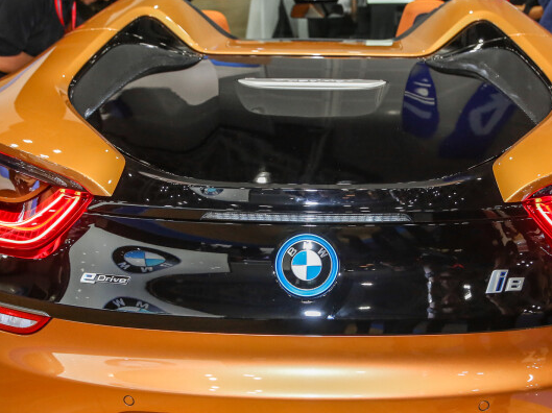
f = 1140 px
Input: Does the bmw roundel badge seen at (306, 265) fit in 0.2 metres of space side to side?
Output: Yep.
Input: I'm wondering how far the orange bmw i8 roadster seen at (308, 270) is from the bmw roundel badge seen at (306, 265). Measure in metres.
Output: 0.011 metres.
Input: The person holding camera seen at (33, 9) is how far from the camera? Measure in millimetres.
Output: 4222 millimetres.
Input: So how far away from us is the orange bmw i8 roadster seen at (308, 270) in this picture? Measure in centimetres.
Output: 218.7 centimetres.
